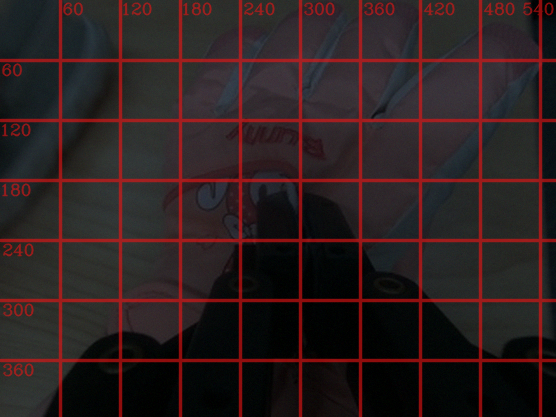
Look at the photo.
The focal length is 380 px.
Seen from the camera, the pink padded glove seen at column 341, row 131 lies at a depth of 12.5 centimeters.
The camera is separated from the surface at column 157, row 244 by 15.8 centimeters.
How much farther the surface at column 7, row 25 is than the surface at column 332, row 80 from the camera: 3.0 centimeters.
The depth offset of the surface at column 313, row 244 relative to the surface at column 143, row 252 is -7.1 centimeters.
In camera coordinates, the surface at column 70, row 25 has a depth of 16.6 centimeters.
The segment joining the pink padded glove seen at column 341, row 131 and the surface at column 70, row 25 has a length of 13.6 centimeters.
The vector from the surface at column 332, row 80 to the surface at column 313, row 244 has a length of 7.4 centimeters.
